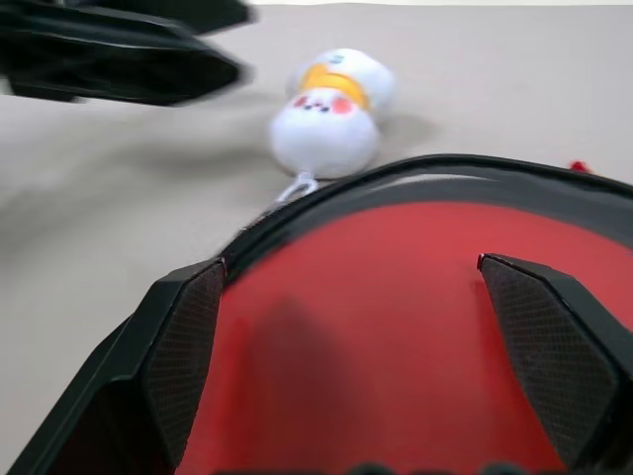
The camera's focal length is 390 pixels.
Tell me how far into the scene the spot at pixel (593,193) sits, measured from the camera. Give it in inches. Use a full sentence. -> The spot at pixel (593,193) sits 5.5 in from the camera.
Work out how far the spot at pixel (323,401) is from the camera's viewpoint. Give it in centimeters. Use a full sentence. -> In camera coordinates, the spot at pixel (323,401) has a depth of 8.0 cm.
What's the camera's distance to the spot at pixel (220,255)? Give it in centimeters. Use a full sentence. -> In camera coordinates, the spot at pixel (220,255) has a depth of 11.7 cm.
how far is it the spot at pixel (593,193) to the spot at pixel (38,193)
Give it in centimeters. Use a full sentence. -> Measured in 3D, the distance from the spot at pixel (593,193) to the spot at pixel (38,193) is 26.4 cm.
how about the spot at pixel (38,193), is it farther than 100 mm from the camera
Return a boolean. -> true
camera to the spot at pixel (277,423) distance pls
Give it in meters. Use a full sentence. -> From the lens, the spot at pixel (277,423) is about 0.076 m away.
